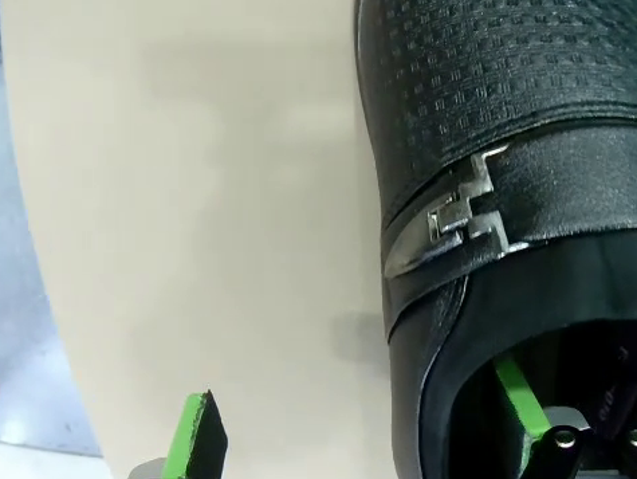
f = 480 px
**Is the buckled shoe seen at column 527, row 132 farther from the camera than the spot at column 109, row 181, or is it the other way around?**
the spot at column 109, row 181

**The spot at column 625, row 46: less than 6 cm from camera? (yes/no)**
no

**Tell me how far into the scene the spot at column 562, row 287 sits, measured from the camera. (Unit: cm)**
approx. 8.3 cm

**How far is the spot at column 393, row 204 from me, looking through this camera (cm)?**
approx. 12.7 cm

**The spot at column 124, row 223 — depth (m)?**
approx. 0.174 m

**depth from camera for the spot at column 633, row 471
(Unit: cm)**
approx. 7.9 cm

